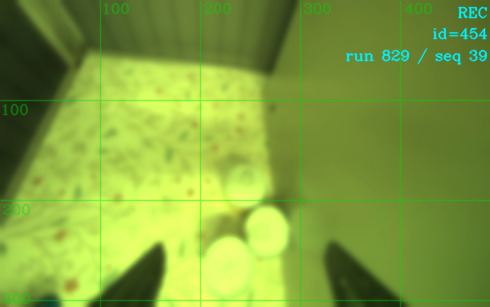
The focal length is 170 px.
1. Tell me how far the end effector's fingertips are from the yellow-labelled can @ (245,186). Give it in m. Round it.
0.21 metres
